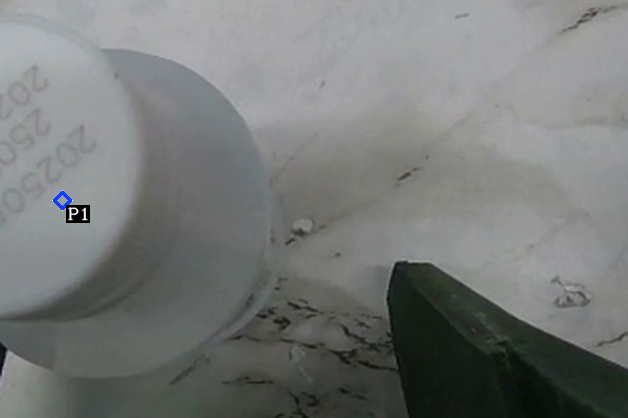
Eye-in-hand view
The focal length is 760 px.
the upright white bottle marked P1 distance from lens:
2.6 in
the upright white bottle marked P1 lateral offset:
0.4 in to the left
